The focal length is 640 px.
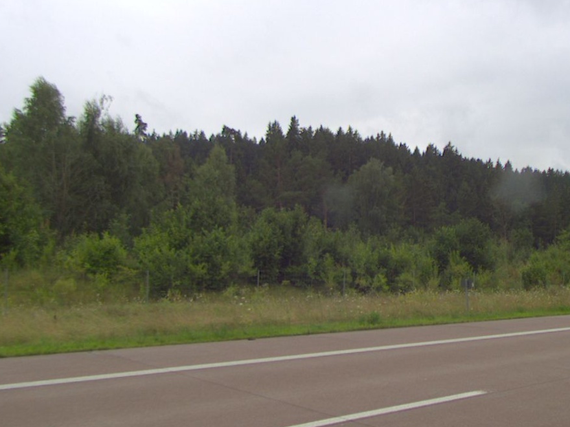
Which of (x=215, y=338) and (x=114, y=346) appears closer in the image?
(x=114, y=346)

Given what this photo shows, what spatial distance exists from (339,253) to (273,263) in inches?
225

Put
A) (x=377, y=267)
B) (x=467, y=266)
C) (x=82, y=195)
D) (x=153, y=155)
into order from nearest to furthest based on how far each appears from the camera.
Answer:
(x=377, y=267) → (x=467, y=266) → (x=82, y=195) → (x=153, y=155)

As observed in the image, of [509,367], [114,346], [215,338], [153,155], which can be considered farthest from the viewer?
[153,155]

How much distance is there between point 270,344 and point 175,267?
1927cm

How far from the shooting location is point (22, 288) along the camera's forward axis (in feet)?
96.5

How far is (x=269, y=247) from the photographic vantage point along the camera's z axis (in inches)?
1450

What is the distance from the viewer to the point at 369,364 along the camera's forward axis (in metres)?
9.83

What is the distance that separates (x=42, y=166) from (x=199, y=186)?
38.8ft

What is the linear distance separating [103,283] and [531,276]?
30.6 metres

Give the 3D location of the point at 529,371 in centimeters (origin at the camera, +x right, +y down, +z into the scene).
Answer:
(360, 222, 911)

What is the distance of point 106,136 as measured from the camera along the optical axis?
4619 centimetres

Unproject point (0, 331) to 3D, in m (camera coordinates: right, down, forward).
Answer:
(-6.45, 2.61, 14.89)

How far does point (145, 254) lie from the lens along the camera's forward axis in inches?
1234

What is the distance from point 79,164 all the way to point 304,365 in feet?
133

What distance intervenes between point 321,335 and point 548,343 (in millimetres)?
4750

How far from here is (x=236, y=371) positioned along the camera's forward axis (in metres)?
9.11

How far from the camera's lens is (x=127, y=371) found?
9.15 metres

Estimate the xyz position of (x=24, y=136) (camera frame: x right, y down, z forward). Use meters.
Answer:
(-17.88, -5.05, 46.21)

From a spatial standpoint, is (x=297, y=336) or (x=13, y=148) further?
(x=13, y=148)

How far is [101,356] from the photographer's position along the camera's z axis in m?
10.7

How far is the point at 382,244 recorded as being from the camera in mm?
48435

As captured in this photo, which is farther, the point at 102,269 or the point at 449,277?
the point at 449,277
